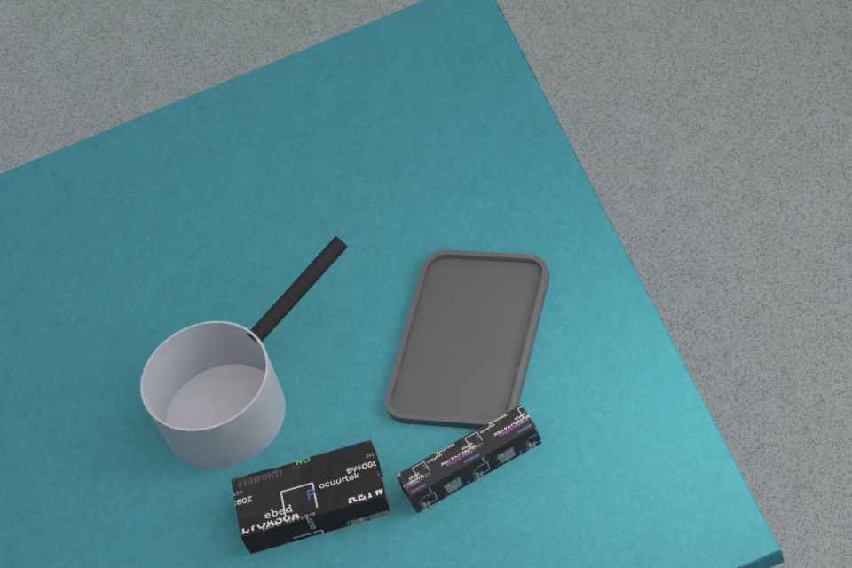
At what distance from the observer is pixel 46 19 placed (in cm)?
492.9

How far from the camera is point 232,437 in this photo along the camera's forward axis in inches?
130.54

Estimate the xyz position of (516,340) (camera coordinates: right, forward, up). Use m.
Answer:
(0.117, 3.383, -0.073)

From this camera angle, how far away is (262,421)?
10.943 ft

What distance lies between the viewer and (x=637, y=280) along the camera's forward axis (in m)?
3.401

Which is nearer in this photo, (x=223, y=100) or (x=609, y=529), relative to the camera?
(x=609, y=529)

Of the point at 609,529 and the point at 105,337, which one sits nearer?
the point at 609,529

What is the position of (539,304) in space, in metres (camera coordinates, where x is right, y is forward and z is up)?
(0.147, 3.396, -0.027)

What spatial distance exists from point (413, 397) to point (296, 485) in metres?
0.203

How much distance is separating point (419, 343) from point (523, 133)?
365 mm

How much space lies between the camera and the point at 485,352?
3381 mm

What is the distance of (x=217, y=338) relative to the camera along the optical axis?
11.208 ft

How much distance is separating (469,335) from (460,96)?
0.417m

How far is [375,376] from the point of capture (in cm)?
340.1

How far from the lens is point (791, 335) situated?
413.3 centimetres

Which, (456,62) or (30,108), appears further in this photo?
(30,108)

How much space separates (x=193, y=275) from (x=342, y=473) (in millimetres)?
445
